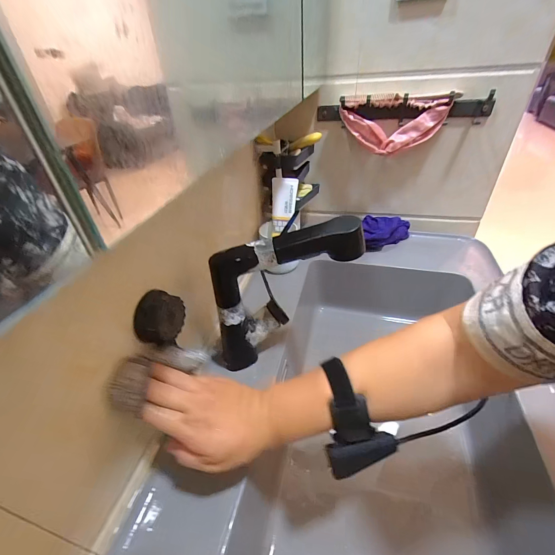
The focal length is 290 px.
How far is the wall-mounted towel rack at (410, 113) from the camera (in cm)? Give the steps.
Edges: (316, 114), (495, 105)
True size: about 36.8 cm
Apparent size = sqrt((495 - 316)^2 + (114 - 105)^2) = 179 px
Distance = focal length * true size / apparent size = 290 * 36.8 / 179 = 59.6 cm
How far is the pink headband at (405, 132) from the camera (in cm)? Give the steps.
Edges: (338, 111), (452, 106)
True size: about 23.6 cm
Apparent size = sqrt((452 - 338)^2 + (111 - 106)^2) = 114 px
Distance = focal length * true size / apparent size = 290 * 23.6 / 114 = 60.0 cm
